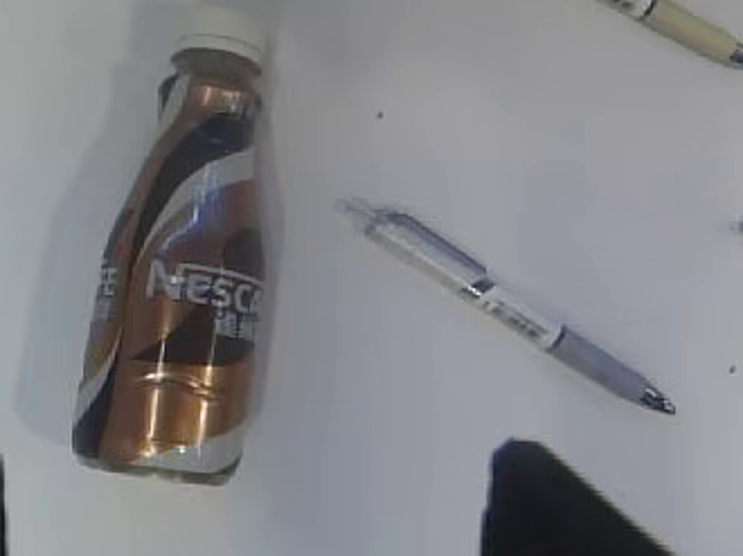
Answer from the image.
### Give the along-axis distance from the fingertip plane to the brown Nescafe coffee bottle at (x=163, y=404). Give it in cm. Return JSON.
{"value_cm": 20.6}

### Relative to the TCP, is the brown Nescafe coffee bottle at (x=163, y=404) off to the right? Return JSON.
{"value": false}

